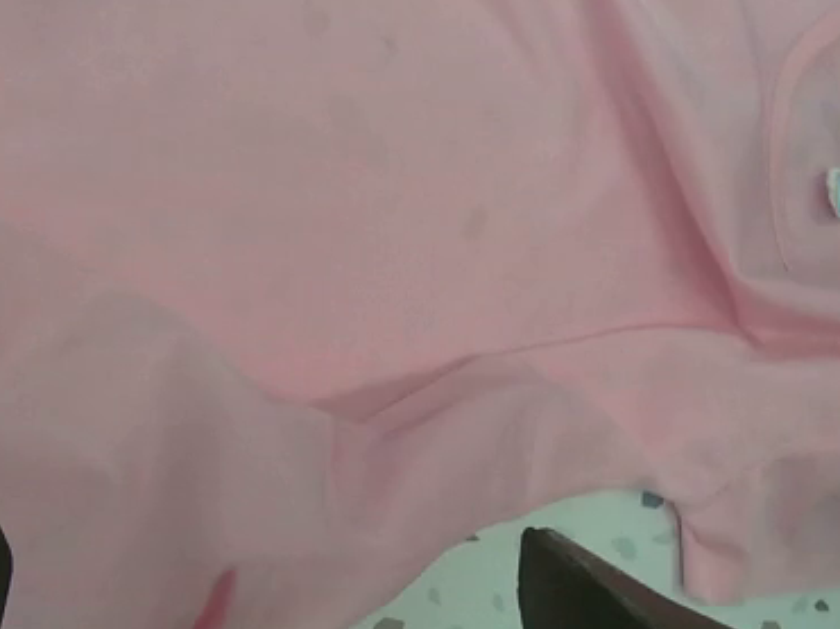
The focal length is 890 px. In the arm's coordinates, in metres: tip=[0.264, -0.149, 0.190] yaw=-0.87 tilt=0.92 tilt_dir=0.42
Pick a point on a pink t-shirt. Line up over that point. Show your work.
Pink t-shirt: pixel (241, 220)
Where the gripper would land: (112, 476)
Error right in the image ~ 0.049 m
Error up in the image ~ 0.096 m
Image right, in the arm's axes = (cos(yaw), sin(yaw)) = (cos(-0.87), sin(-0.87)) = (0.645, -0.764)
Image up, in the arm's axes = (-sin(yaw), cos(yaw)) = (0.764, 0.645)
Move = error right * image right + error up * image up = 0.049 * (0.645, -0.764) + 0.096 * (0.764, 0.645) = (0.105, 0.024) m
Goal = tip + move = (0.264, -0.149) + (0.105, 0.024) = (0.369, -0.125) m
Distance to move = sqrt(0.105**2 + 0.024**2) = 0.108 m
Lined up before moving (within 0.02 m)? 0.108 >= 0.02, so no
